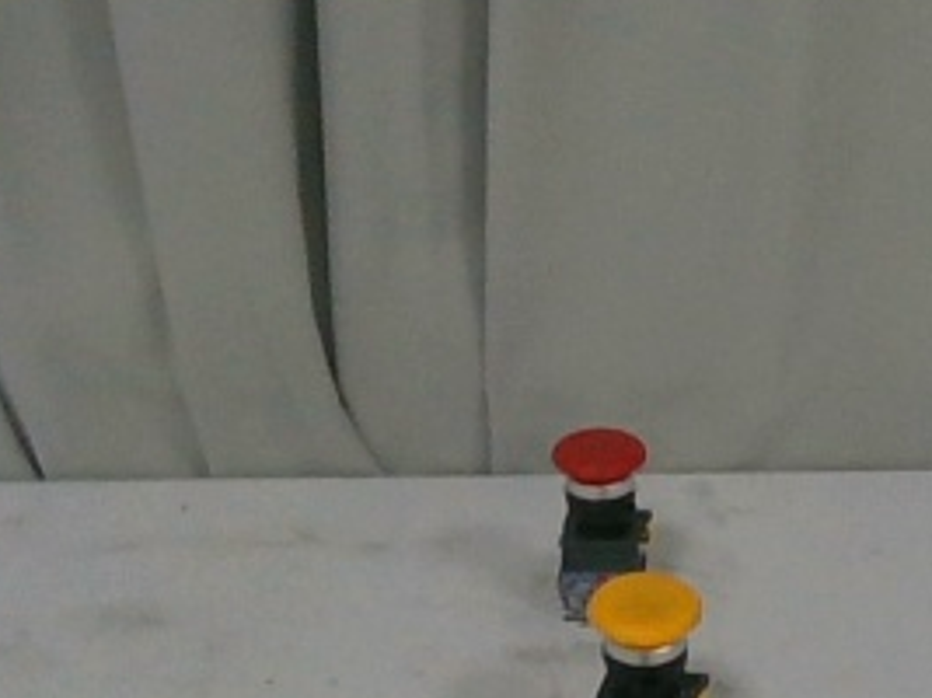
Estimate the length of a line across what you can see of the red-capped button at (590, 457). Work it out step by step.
Actual span: about 3.6 cm
Edge pixels: (553, 457), (644, 457)
Apparent span = 644 - 553 = 91 px
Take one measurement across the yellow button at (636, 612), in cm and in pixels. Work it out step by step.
Actual span: about 3.7 cm
Edge pixels: (588, 612), (699, 612)
Apparent span = 699 - 588 = 111 px
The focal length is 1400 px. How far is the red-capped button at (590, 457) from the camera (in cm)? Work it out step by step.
Distance = focal length * actual span / apparent span = 1400 * 3.6 / 91 = 55.4 cm
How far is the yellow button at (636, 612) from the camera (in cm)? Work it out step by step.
Distance = focal length * actual span / apparent span = 1400 * 3.7 / 111 = 46.7 cm
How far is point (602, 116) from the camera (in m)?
0.571
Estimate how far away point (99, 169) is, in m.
0.591
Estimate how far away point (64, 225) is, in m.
0.606
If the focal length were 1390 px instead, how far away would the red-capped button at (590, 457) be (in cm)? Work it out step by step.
Distance = focal length * actual span / apparent span = 1390 * 3.6 / 91 = 55.0 cm
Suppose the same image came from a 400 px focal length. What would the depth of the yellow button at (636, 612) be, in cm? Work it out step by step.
Distance = focal length * actual span / apparent span = 400 * 3.7 / 111 = 13.3 cm
